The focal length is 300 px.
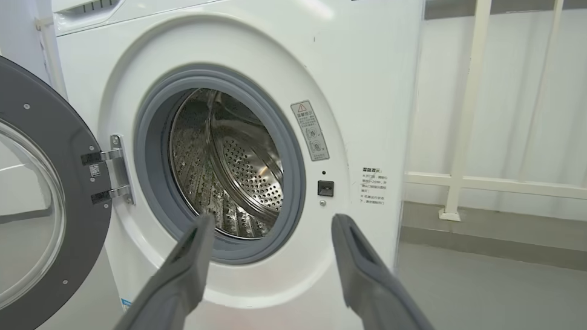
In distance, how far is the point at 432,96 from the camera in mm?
1269

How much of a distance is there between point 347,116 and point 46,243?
0.514 metres

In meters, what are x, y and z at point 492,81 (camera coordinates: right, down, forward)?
(0.730, -0.306, 1.204)

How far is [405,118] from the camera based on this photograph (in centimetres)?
35.7

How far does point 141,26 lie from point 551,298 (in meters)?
1.265

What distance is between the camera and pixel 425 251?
116.1 cm

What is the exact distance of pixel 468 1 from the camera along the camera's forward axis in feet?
3.842

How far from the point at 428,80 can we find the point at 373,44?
102.4 centimetres

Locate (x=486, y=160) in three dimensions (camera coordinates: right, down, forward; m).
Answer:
(0.762, -0.014, 1.260)

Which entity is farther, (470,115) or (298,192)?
(470,115)

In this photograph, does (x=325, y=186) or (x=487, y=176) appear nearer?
(x=325, y=186)

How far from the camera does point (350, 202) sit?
15.81 inches

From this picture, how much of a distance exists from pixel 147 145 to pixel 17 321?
1.193ft

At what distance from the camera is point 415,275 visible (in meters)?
1.011

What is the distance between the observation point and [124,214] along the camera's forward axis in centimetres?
58.9

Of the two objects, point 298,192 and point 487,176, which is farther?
point 487,176

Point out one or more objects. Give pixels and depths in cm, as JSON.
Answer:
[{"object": "machine", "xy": [252, 17], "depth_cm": 39.5}, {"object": "white railing", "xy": [475, 78], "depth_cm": 112.0}]

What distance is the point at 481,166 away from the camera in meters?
1.270
